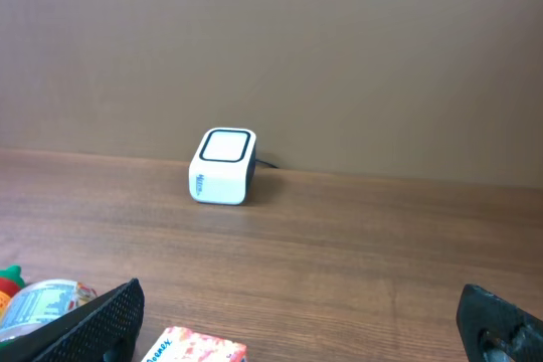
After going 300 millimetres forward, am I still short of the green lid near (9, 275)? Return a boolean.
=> False
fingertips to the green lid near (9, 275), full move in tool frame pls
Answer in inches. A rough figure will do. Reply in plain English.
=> In the end effector's own frame, reaching the green lid near (9, 275) takes a move of 11 inches left, 5 inches down and 7 inches forward.
